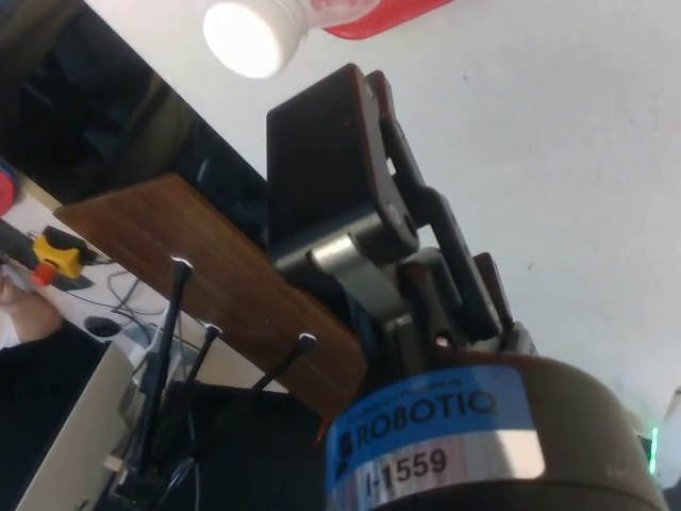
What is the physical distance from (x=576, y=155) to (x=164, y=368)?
787 mm

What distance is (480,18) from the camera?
0.45m

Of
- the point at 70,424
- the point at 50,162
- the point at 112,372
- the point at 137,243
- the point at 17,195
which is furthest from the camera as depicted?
the point at 50,162

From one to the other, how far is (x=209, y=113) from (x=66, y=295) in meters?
1.13

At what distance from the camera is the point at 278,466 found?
1.55 metres

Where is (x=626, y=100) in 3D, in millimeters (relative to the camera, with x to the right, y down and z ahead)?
(201, -118, 464)

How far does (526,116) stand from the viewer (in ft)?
1.67

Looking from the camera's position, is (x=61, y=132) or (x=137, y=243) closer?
(x=137, y=243)

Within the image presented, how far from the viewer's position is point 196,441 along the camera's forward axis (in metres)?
1.06

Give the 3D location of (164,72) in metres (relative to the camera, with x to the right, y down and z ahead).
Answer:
(-0.173, -0.188, 0.632)

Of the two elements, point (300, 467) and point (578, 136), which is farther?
point (300, 467)

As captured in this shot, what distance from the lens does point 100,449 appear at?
57.94 inches

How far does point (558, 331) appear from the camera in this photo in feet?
2.52

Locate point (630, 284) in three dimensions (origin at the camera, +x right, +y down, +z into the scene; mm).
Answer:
(282, 17, 640)

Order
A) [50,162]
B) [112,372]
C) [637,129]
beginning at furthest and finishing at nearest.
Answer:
[50,162]
[112,372]
[637,129]

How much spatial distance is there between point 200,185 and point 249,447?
0.90 meters

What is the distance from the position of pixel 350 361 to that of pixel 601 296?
1.889 feet

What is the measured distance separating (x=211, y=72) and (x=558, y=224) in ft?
1.16

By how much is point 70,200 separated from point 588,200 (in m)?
0.96

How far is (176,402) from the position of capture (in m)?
1.20

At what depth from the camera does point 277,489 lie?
1519mm

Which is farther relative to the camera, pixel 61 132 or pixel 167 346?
pixel 61 132

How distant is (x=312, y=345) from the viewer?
1.15 m
